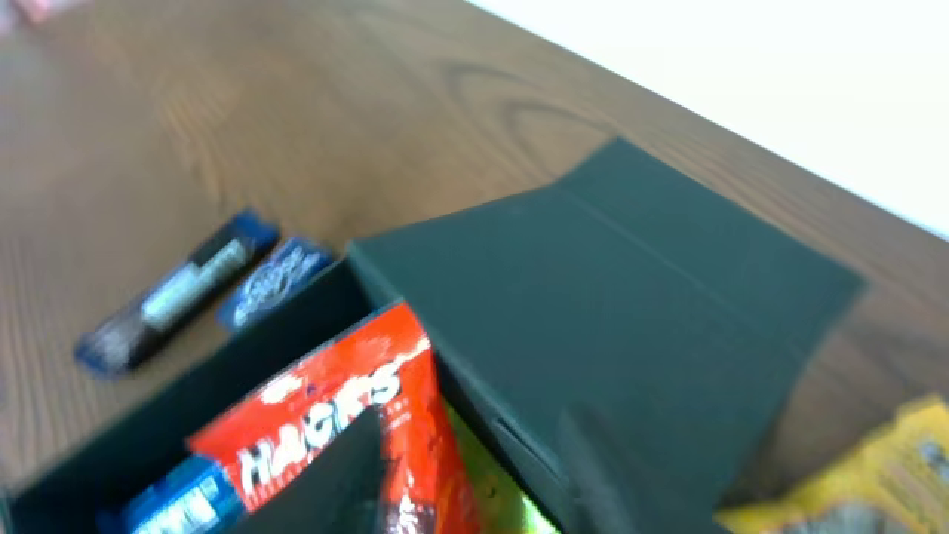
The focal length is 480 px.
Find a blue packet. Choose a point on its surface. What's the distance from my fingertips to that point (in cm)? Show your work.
Where the fingertips would meet: pixel (469, 441), depth ≈ 9.5 cm
Blue packet: pixel (298, 260), depth ≈ 32.8 cm
Ahead = object depth - fingertip depth = 32.8 - 9.5 = 23.3 cm
Right of the fingertips ≈ -11.7 cm
Down from the fingertips ≈ -3.8 cm
Straight-line distance = sqrt(ahead^2 + right^2 + down^2) = sqrt(23.3^2 + (-11.7)^2 + (-3.8)^2) = 26.3 cm
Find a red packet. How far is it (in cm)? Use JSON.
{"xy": [366, 370], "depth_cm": 21.9}
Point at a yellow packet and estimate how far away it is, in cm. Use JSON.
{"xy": [878, 494], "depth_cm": 21.7}
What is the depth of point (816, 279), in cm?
30.8
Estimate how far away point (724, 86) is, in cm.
38.6
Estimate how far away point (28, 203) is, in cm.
42.4
